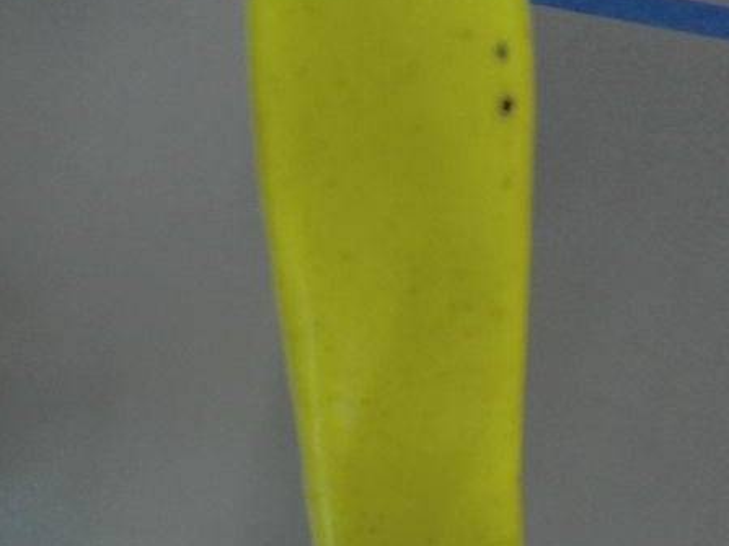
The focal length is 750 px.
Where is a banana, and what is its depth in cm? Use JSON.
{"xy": [393, 82], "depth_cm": 10.6}
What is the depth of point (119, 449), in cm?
35.7
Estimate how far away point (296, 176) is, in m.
0.108
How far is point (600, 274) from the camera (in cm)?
27.2
